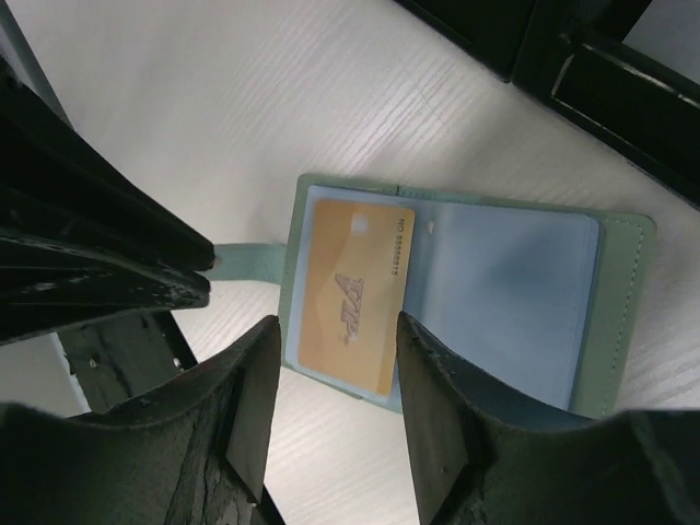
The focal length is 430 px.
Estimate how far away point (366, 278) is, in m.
0.200
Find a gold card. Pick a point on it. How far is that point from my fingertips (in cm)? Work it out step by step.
Where the fingertips would meet: pixel (339, 324), depth: about 14.9 cm
Gold card: pixel (361, 240), depth: about 20.2 cm
Ahead = object depth - fingertip depth = 20.2 - 14.9 = 5.3 cm
Right of the fingertips: about 0.9 cm
Down from the fingertips: about -3.2 cm
Total distance = sqrt(ahead^2 + right^2 + down^2) = sqrt(5.3^2 + 0.9^2 + (-3.2)^2) = 6.3 cm
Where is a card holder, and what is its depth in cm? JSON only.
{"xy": [623, 237], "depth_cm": 15.1}
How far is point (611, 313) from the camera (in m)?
0.154
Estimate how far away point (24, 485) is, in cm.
3.4
